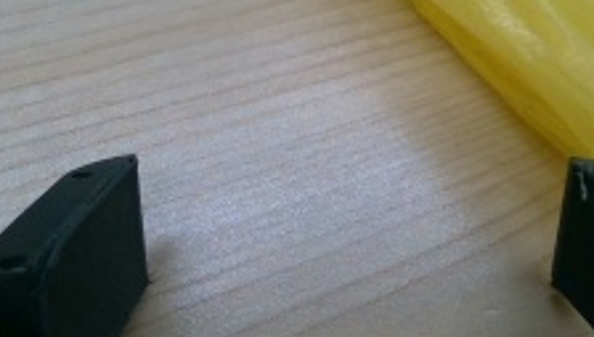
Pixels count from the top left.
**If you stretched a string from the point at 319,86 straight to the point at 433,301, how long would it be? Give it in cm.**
Approximately 5.1 centimeters.

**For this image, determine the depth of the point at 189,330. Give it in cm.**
Approximately 10.1 centimeters.

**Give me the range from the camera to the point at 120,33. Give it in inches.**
Approximately 5.2 inches.

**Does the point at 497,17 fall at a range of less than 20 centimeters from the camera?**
Yep.

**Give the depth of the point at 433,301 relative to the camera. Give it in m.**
Approximately 0.105 meters.

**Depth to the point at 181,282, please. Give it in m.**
Approximately 0.105 meters.

